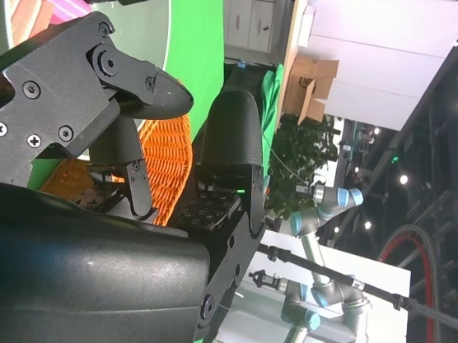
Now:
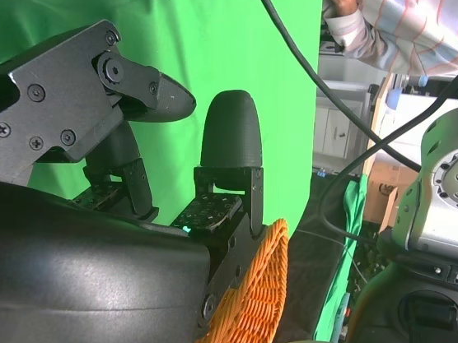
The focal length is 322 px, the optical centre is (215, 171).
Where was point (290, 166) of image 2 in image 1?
[199, 47]
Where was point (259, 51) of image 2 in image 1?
out of view
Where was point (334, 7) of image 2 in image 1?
out of view
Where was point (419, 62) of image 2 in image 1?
out of view
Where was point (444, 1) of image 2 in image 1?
out of view
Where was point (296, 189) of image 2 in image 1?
[208, 72]
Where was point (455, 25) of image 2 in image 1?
out of view
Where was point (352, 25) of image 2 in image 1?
out of view
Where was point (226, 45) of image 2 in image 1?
out of view
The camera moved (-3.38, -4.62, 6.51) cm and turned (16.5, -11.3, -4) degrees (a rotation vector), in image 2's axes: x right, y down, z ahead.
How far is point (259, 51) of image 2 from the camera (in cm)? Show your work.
Same point in image 1: out of view, so can't triangulate
Estimated depth: about 39.8 cm
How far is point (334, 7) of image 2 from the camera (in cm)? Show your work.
Same point in image 1: out of view, so can't triangulate
Estimated depth: about 80.2 cm
